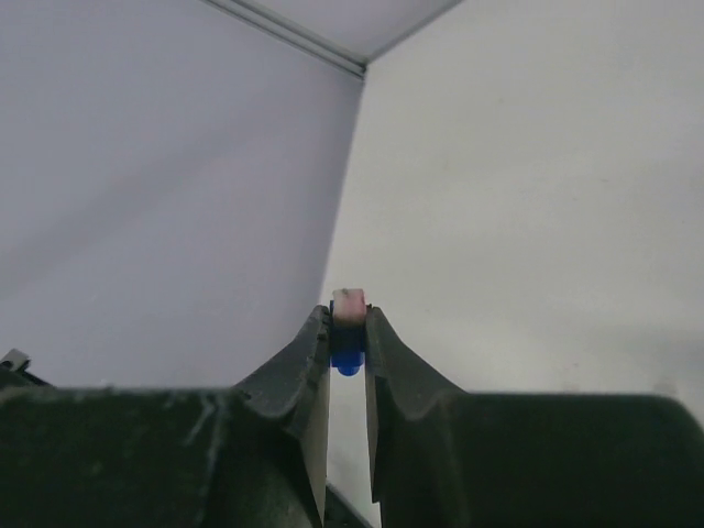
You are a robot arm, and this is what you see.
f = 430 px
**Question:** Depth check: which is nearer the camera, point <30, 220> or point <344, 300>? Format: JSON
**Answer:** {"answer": "point <344, 300>"}

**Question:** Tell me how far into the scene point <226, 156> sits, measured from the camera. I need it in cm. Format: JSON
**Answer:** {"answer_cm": 75.6}

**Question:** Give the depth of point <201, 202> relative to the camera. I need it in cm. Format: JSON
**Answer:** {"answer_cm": 73.8}

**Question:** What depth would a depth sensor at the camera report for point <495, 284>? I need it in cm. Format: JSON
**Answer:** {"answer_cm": 43.6}

